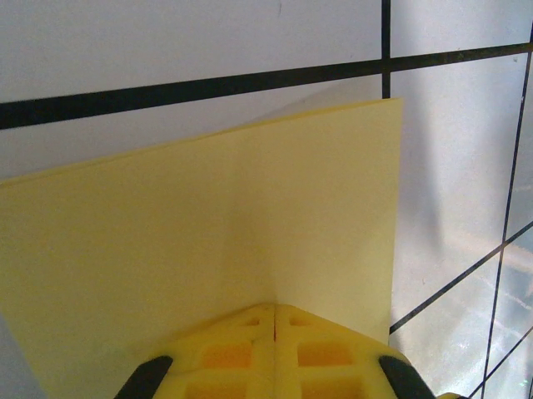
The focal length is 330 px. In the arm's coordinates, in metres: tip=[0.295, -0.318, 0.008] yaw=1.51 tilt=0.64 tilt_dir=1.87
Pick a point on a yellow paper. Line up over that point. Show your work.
Yellow paper: pixel (130, 248)
Going straight down, the gripper lands at: (269, 320)
Error right in the picture ≈ -0.035 m
Error up in the picture ≈ 0.030 m
Picture right, in the arm's axes = (cos(yaw), sin(yaw)) = (cos(1.51), sin(1.51)) = (0.061, 0.998)
Picture up, in the arm's axes = (-sin(yaw), cos(yaw)) = (-0.998, 0.061)
Move = error right * picture right + error up * picture up = -0.035 * (0.061, 0.998) + 0.030 * (-0.998, 0.061) = (-0.032, -0.033) m
Goal = tip + move = (0.295, -0.318) + (-0.032, -0.033) = (0.263, -0.351) m
Distance to move = sqrt((-0.032)^2 + (-0.033)^2) = 0.046 m
Lined up before moving (within 0.02 m)? 0.046 >= 0.02, so no
